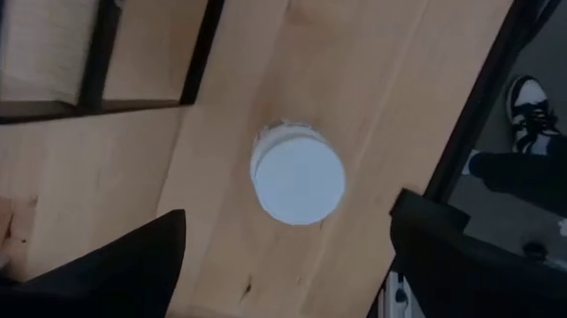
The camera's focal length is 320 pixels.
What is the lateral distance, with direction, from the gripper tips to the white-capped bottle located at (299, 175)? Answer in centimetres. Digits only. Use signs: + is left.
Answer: -0.6
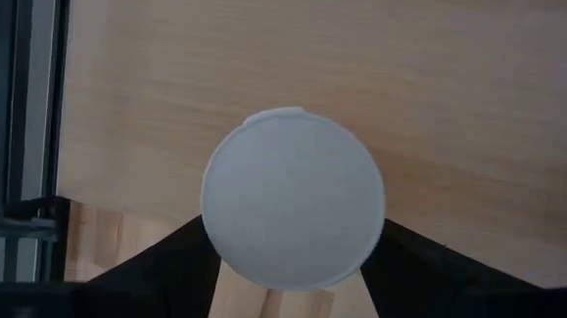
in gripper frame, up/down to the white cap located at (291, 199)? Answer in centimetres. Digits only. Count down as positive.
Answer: -2.3
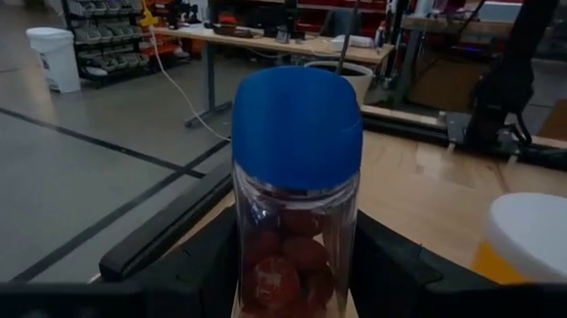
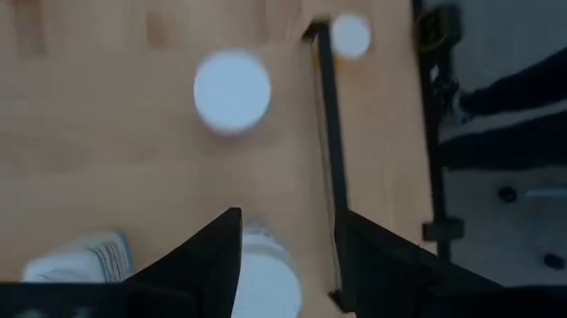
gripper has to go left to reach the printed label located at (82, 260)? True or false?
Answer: true
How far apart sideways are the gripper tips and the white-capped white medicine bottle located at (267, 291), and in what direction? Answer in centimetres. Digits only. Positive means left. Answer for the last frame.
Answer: +0.9
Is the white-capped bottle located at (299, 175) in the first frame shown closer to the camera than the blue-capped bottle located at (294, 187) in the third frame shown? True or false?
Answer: false
